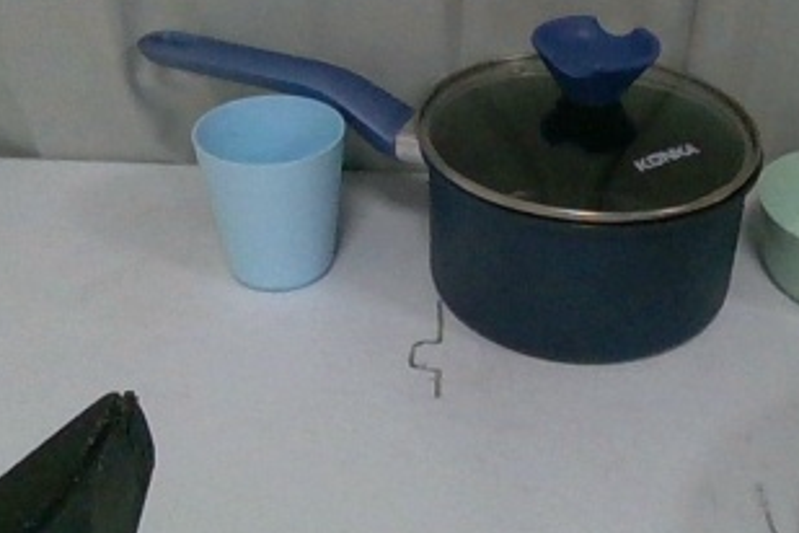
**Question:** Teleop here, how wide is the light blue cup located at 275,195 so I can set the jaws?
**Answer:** The light blue cup located at 275,195: about 6.5 cm.

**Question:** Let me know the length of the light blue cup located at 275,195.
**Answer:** Approximately 10.3 cm.

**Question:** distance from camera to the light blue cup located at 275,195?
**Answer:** It's roughly 50.9 cm from the lens.

